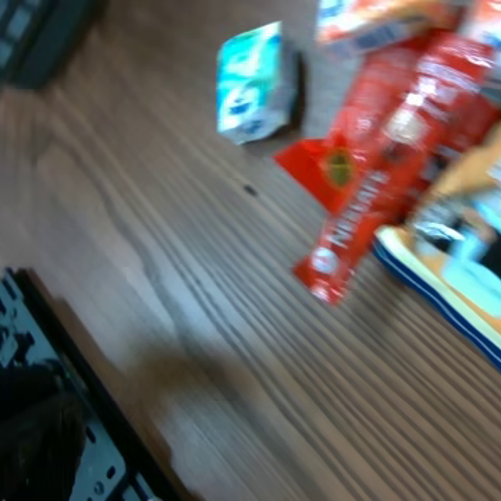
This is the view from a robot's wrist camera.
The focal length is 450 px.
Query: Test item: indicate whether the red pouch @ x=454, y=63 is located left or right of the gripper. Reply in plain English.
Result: Aligning the TCP with the red pouch @ x=454, y=63 requires a shift to the right.
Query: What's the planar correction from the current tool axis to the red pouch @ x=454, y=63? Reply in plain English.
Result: Aligning the claw with the red pouch @ x=454, y=63 in the end effector's frame takes 7.5 cm right and 6.2 cm up.
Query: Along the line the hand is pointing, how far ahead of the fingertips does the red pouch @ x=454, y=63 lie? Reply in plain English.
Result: Moving straight along its axis, the tool tip reaches the level of the red pouch @ x=454, y=63 after 17.0 cm.
